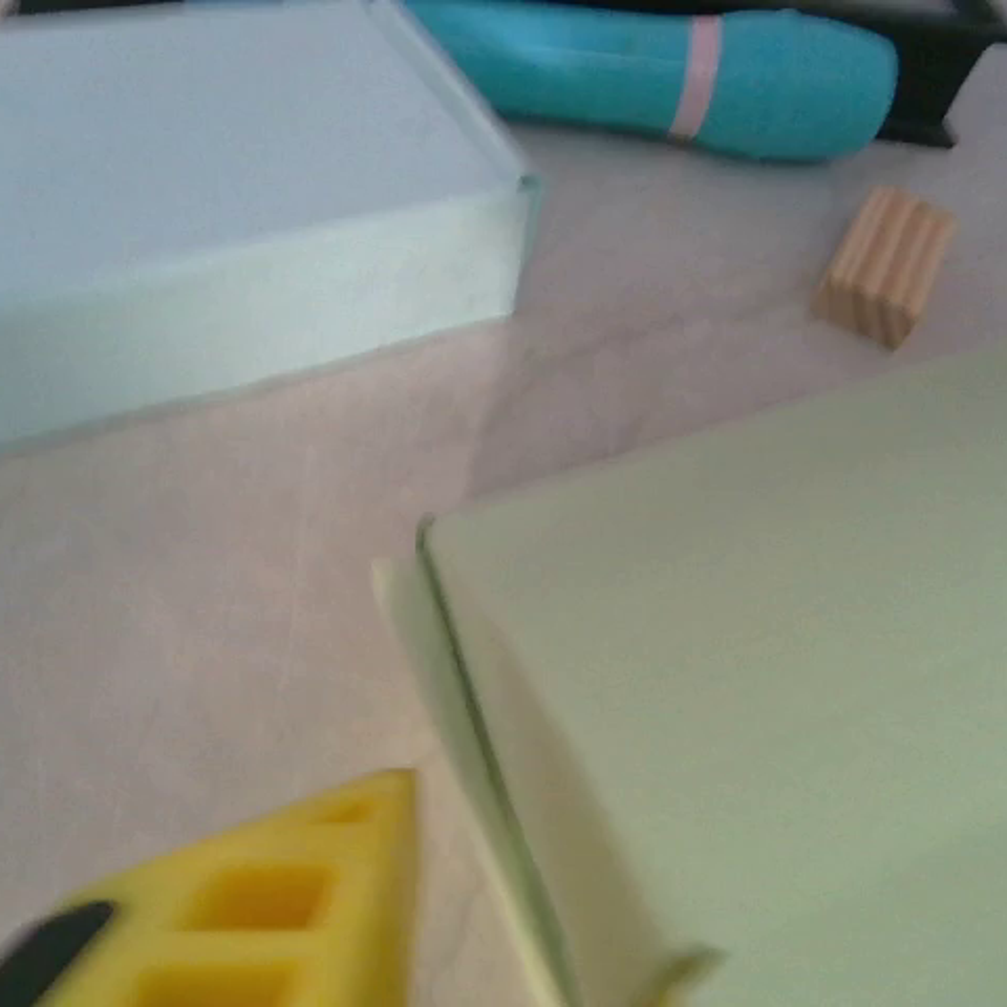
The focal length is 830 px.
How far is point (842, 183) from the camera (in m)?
0.296
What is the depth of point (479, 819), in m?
0.152
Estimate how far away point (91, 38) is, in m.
0.213
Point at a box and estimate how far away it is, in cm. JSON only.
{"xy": [110, 215], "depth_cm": 17.6}
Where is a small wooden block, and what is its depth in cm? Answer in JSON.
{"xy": [877, 282], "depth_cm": 24.0}
